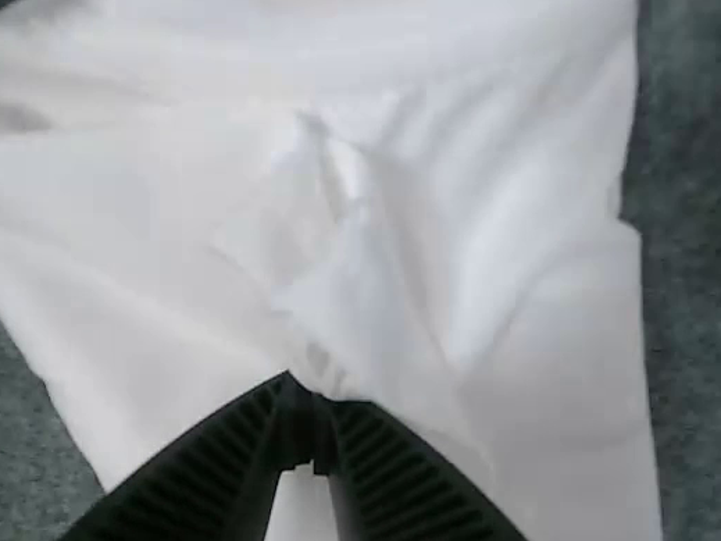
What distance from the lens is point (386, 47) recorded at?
10.9 cm

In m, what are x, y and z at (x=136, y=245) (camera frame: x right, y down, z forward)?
(-0.042, -0.005, 0.118)

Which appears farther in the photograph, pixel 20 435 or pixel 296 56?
pixel 20 435

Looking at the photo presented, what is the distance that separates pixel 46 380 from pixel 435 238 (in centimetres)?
8.5

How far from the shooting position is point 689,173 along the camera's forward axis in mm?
125

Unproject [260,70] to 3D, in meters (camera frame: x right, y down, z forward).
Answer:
(-0.017, -0.035, 0.109)

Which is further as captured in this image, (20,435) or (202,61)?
(20,435)

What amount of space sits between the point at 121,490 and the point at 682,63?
0.12 metres

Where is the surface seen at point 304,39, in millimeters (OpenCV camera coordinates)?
(-9, -39, 108)

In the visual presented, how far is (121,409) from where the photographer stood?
130 mm

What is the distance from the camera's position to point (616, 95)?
0.377 ft

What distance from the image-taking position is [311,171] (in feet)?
0.38

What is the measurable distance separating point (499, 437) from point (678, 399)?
0.04 m

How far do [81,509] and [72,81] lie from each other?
0.10 metres

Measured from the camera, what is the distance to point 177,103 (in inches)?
4.40

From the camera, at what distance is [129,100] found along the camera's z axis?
111 millimetres

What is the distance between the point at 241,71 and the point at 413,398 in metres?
0.07

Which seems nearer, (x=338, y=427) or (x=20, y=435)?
(x=338, y=427)

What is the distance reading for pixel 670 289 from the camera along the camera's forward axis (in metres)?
0.14

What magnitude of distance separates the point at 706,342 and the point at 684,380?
1.0cm

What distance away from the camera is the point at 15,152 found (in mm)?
110
